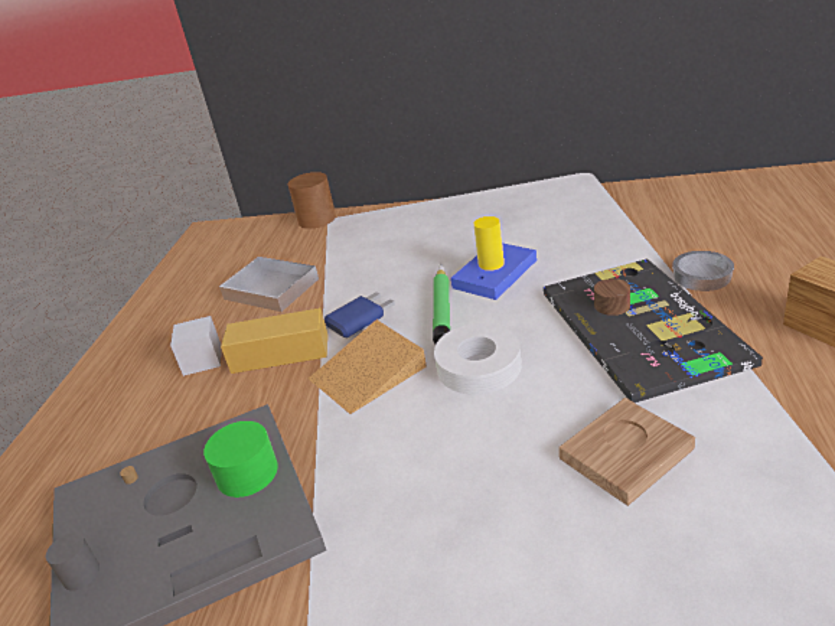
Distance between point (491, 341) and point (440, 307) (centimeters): 7.3 cm
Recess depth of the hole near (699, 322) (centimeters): 0.4 cm
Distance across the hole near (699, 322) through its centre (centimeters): 1.9 cm
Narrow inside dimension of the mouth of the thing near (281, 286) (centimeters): 6.0 cm
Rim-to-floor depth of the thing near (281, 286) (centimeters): 1.4 cm
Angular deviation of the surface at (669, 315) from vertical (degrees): 90°
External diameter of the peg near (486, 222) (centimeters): 2.5 cm
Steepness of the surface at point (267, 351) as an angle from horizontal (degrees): 90°
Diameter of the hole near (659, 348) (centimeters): 2.2 cm
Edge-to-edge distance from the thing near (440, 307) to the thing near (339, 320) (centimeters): 3.7 cm
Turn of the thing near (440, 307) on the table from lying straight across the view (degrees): 89°
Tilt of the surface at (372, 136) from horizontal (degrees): 90°
